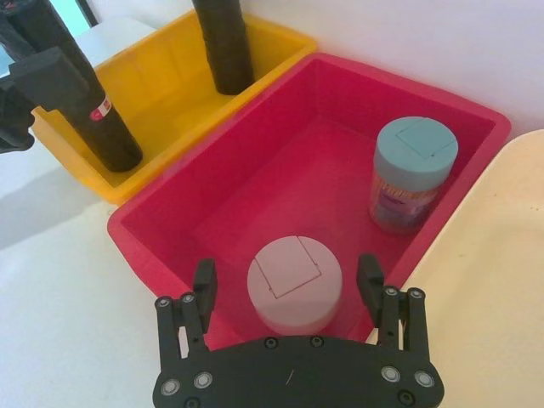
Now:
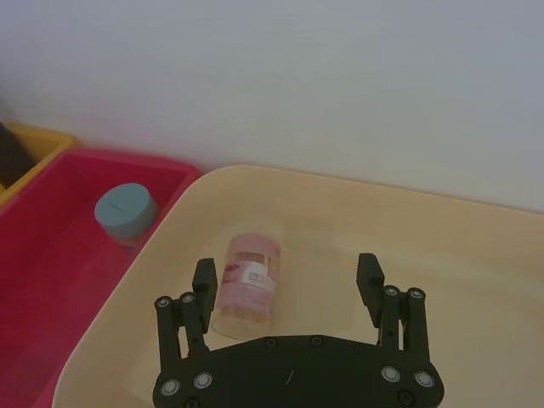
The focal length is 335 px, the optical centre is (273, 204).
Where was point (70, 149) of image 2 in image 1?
[320, 56]
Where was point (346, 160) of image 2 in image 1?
out of view
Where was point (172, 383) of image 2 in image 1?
on the gripper
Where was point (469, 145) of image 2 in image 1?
out of view
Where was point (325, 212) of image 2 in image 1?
out of view
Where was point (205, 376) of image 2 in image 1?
on the gripper
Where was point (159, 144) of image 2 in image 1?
[444, 74]
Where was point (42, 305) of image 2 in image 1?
[258, 232]
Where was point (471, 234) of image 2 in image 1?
out of view
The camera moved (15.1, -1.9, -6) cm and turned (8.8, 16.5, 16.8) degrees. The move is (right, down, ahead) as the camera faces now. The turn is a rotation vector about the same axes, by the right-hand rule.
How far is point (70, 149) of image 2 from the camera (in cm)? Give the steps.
In image 1: (320, 56)
Lens distortion: small
Corrected for the turn = (320, 56) rotated by (-8.8, -16.5, -16.8) degrees = (188, 119)
Shift in x = 188 − 70 = 118 px
Pixels from centre = 188 − 273 = -85 px
Depth = (focal length × move right − pixels from centre × move ahead) / shift = (335 × 15.1 − (-85) × (-6)) / 118 = (5058.5 − 510) / 118 = 4548.5 / 118 = 38.5 cm
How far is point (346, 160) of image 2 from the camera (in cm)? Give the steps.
In image 1: out of view, so can't triangulate
Depth by eye ≈ 28.5 cm
